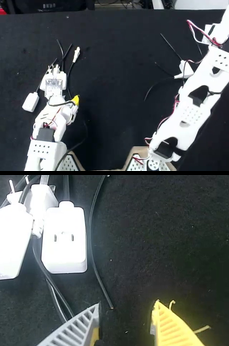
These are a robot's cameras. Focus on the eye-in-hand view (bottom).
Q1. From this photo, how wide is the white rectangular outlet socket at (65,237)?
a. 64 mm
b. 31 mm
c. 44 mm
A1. b

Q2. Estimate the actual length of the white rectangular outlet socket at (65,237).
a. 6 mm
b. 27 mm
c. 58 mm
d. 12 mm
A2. c

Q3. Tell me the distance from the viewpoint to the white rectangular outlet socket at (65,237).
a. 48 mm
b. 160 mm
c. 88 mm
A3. b

